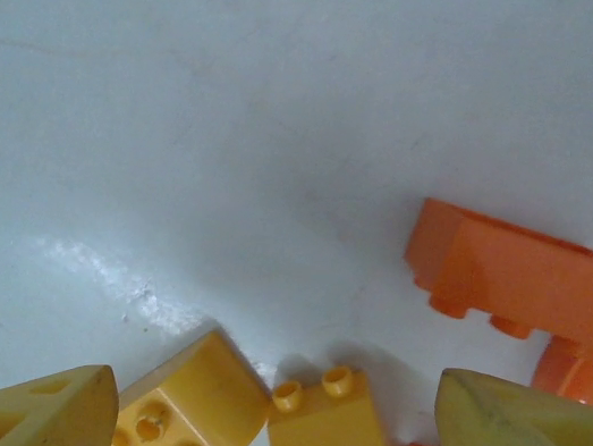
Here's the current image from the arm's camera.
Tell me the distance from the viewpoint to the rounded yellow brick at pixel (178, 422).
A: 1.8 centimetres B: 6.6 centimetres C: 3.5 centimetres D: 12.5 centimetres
D
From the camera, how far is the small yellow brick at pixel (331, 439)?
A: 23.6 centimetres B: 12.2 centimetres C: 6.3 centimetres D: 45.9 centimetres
B
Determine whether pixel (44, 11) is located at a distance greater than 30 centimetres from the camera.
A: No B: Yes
A
